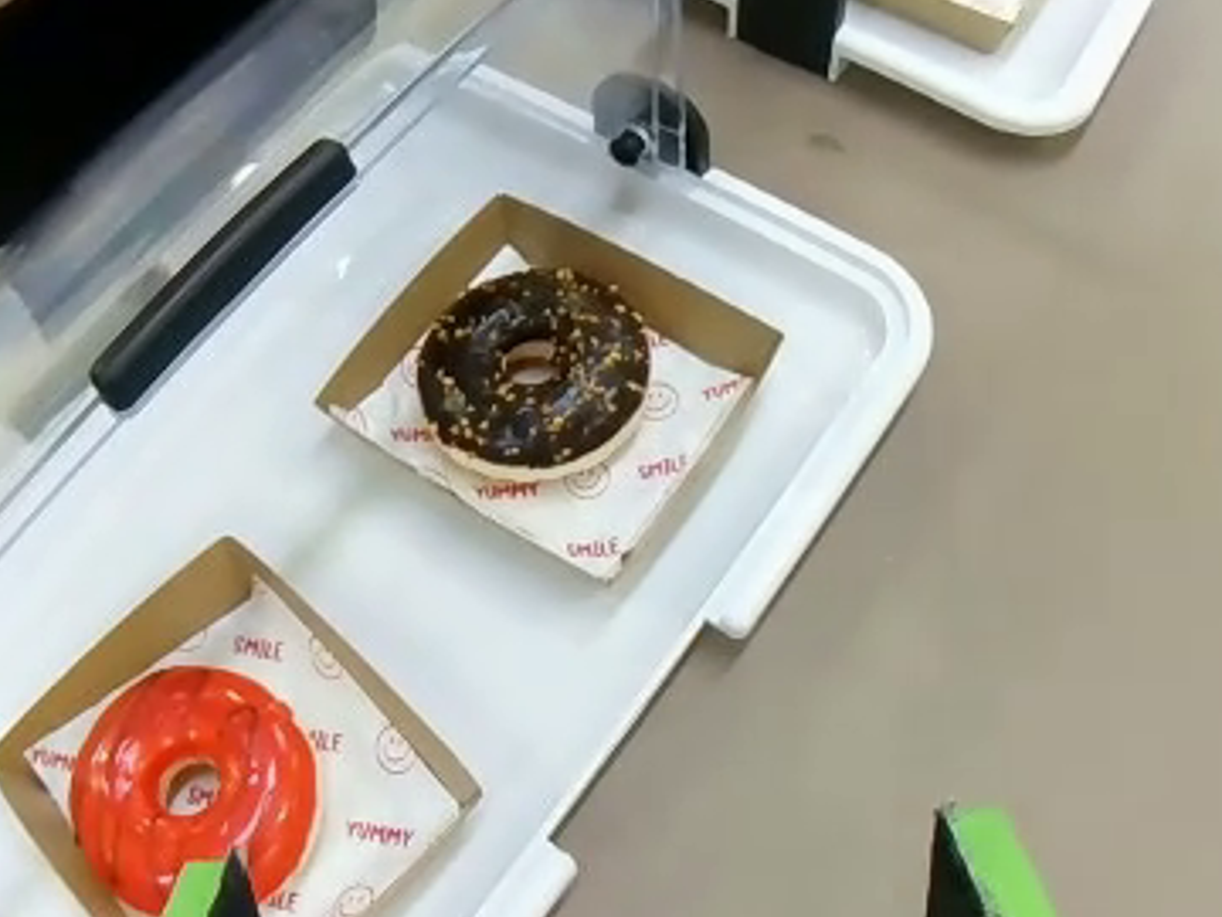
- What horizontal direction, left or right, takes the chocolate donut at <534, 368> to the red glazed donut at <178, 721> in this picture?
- Left.
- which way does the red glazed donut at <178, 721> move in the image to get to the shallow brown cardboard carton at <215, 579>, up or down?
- Up.
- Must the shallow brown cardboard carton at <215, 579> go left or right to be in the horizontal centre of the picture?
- Right.
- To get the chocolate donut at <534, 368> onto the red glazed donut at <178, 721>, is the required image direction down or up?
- Down.
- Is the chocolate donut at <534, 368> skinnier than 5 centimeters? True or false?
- False.
